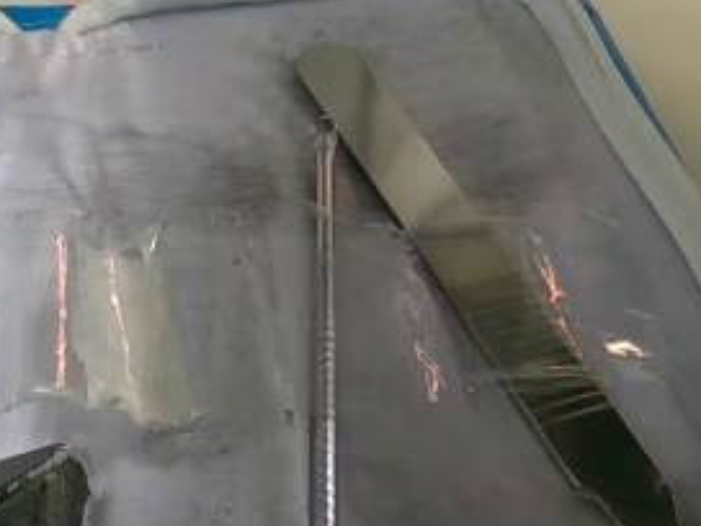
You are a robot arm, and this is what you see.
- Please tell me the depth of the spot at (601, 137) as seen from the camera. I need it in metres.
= 0.143
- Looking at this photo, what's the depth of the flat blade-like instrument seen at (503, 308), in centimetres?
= 11.9
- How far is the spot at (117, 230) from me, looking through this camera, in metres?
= 0.126
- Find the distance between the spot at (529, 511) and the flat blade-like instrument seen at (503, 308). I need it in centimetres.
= 2.7
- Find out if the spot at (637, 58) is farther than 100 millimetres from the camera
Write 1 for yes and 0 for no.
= 1
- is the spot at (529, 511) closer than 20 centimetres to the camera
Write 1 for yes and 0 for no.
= 1
